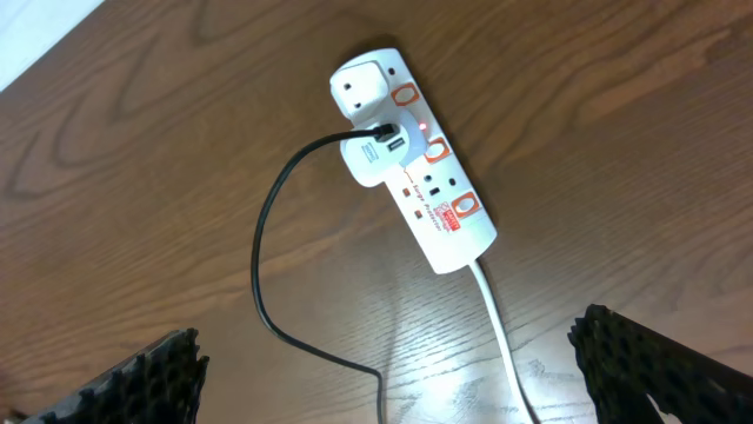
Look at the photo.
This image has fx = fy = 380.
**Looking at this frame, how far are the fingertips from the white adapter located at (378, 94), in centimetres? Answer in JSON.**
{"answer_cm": 26.9}

